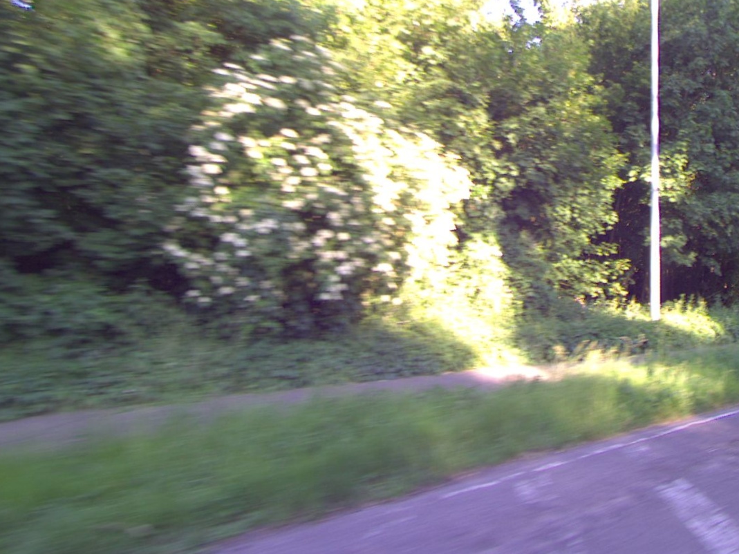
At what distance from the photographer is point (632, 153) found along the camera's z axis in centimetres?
1937

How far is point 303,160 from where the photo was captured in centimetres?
965

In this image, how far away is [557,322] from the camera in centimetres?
1224

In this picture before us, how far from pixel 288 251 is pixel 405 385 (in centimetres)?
224

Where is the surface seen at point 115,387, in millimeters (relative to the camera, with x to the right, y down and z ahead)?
(-2795, 1184, 8124)

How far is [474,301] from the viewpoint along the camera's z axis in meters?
13.5

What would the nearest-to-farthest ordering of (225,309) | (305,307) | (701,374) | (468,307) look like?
(701,374) < (225,309) < (305,307) < (468,307)

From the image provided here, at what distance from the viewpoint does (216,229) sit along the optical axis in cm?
896

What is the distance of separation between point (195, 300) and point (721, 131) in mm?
16322

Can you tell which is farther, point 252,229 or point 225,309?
point 225,309

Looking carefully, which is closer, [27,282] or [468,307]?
[27,282]

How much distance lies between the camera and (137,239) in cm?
891

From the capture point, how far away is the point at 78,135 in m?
8.81

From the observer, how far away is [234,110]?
8.32 metres

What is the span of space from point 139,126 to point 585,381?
5830 mm

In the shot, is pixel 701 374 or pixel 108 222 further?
pixel 108 222

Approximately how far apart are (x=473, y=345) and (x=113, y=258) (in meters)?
5.36

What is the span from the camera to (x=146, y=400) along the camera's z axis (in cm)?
818

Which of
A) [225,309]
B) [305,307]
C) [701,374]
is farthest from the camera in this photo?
[305,307]

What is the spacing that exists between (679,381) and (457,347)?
163 inches

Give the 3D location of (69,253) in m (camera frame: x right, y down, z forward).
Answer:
(-3.78, -0.28, 9.39)

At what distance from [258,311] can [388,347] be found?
6.87 ft

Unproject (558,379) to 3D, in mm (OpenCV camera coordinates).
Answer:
(2171, 1135, 7633)
